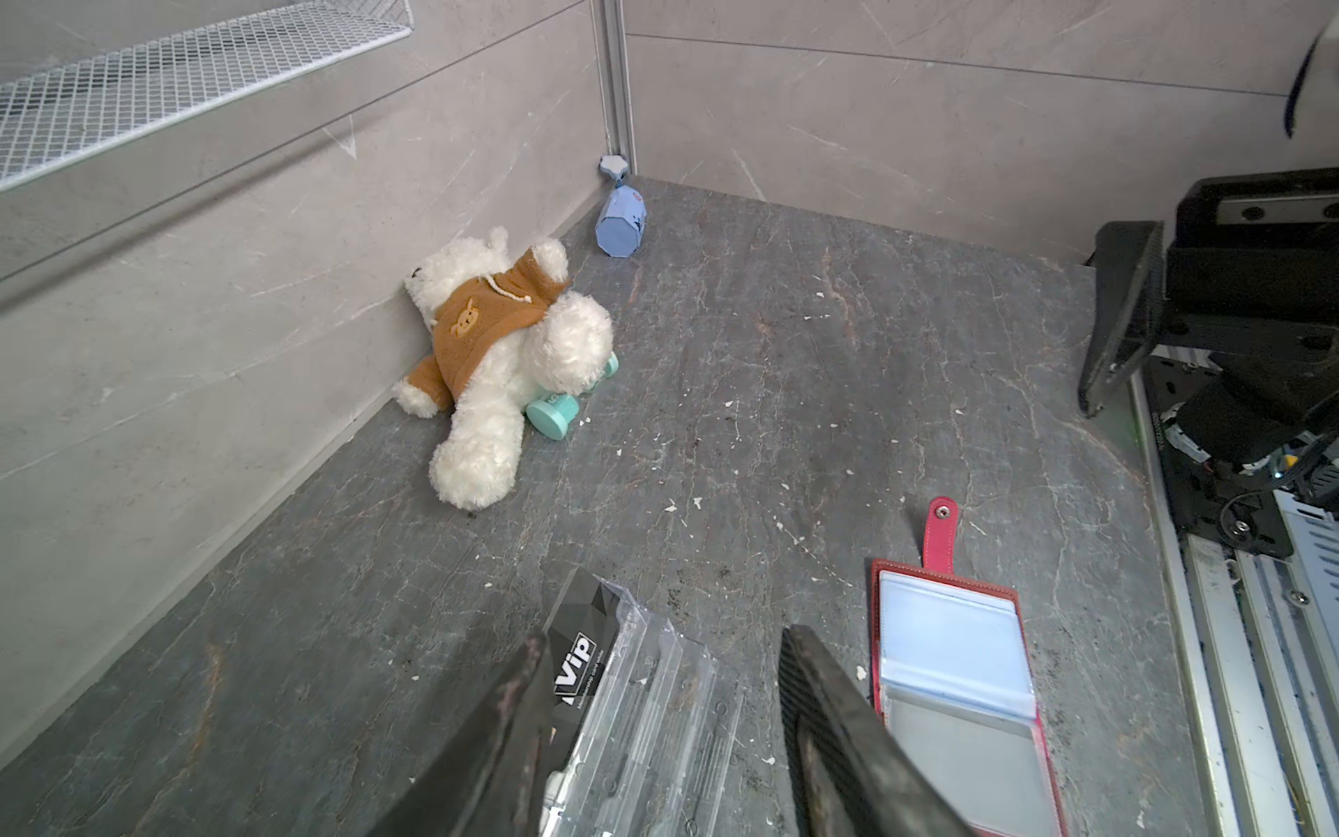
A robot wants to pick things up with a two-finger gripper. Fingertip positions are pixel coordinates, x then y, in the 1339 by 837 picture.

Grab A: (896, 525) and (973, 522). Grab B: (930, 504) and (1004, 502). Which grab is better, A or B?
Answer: A

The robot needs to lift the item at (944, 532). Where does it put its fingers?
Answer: [[909, 525], [966, 539]]

